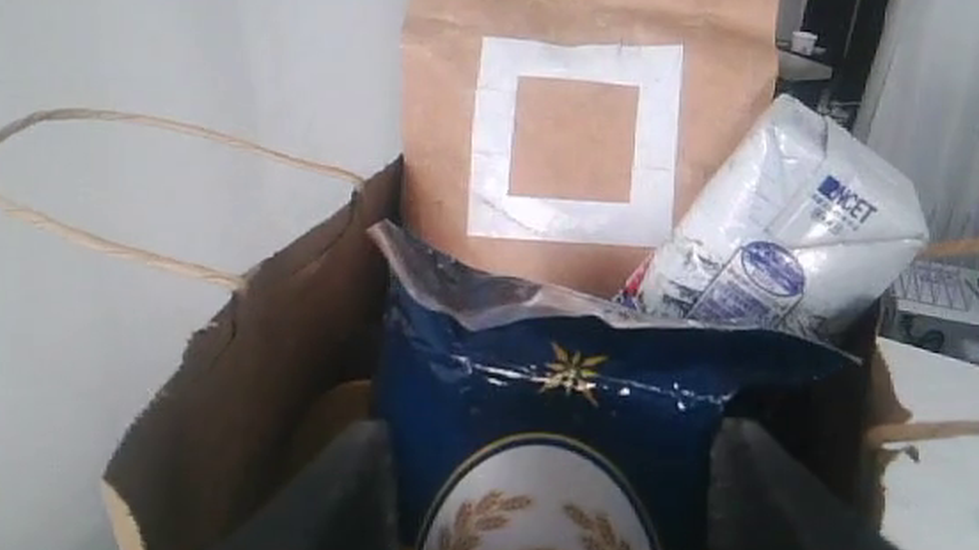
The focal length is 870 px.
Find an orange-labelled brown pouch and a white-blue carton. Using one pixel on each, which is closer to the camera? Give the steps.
Orange-labelled brown pouch: at (589, 61), depth ≈ 28.4 cm
White-blue carton: at (784, 236), depth ≈ 20.1 cm
Compare the depths: 20.1 < 28.4
Closer to the camera: white-blue carton
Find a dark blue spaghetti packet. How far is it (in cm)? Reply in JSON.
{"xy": [545, 398], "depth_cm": 16.7}
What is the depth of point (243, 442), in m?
0.21
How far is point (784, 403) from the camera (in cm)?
18.0
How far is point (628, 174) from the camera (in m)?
0.27
